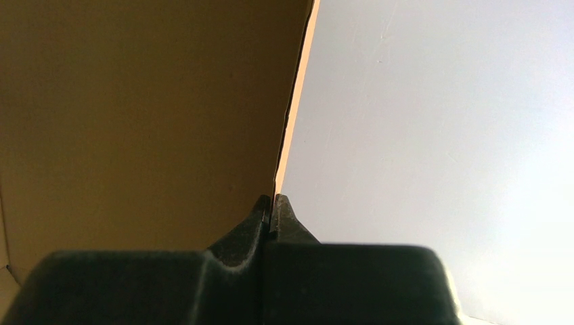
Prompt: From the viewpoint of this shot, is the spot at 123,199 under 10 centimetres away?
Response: Nope

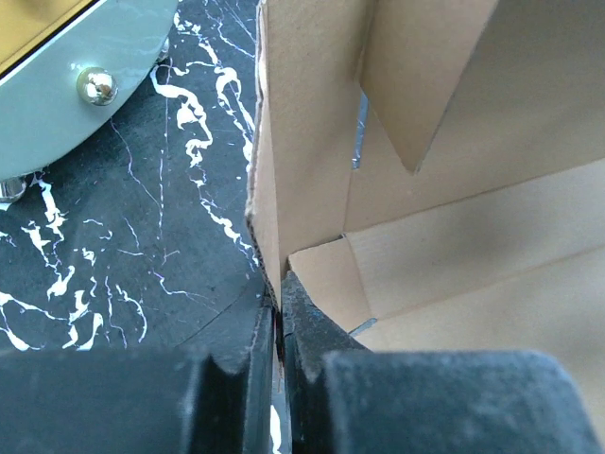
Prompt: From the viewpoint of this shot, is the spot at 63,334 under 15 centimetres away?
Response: Nope

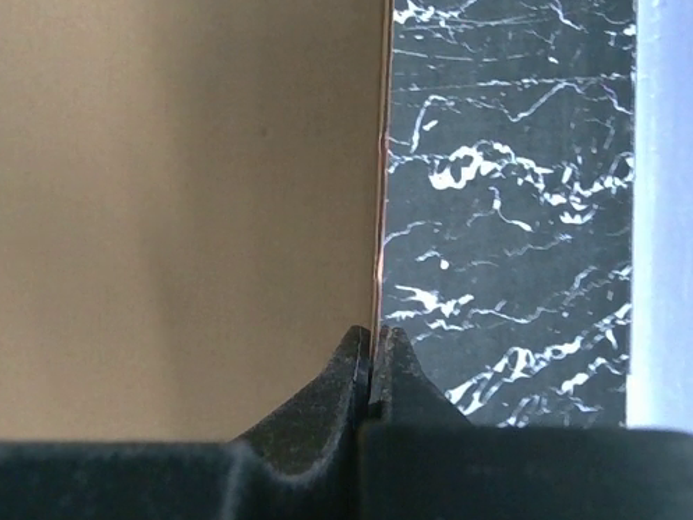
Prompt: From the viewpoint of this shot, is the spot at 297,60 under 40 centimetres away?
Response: Yep

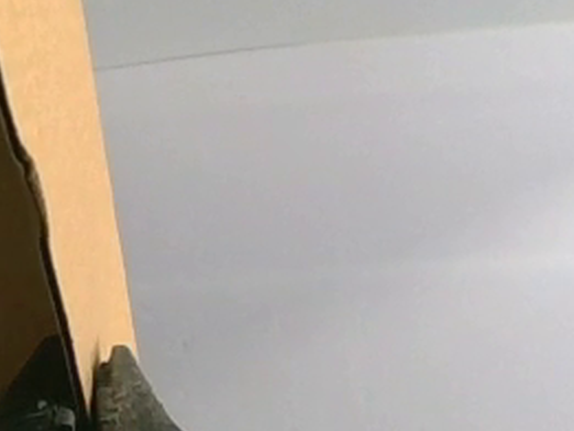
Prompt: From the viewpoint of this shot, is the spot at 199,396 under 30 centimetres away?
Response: Nope

